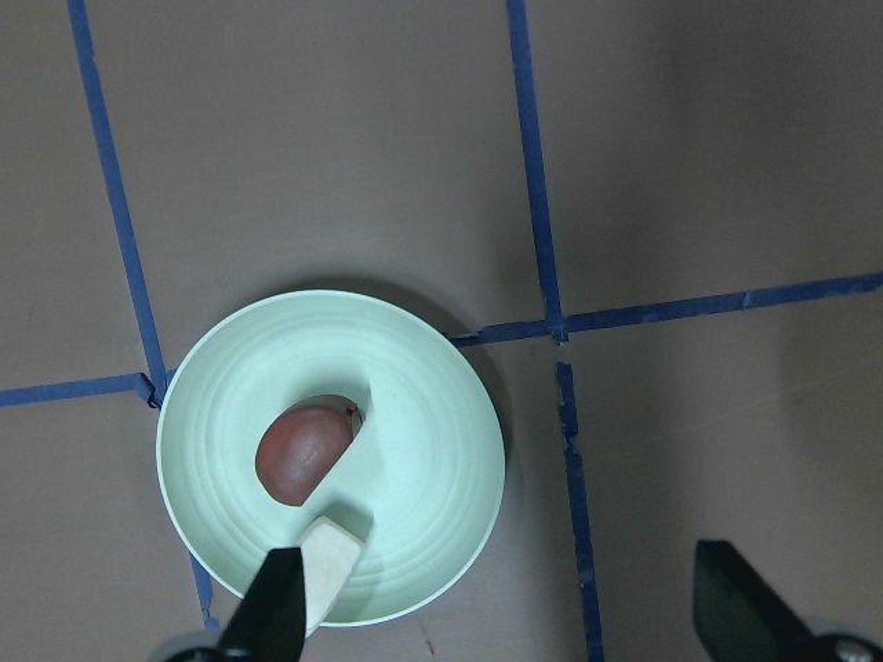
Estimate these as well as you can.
> Which is the shorter reach from the fingertips, the white bun near 333,560 or the brown bun near 305,454?
That would be the brown bun.
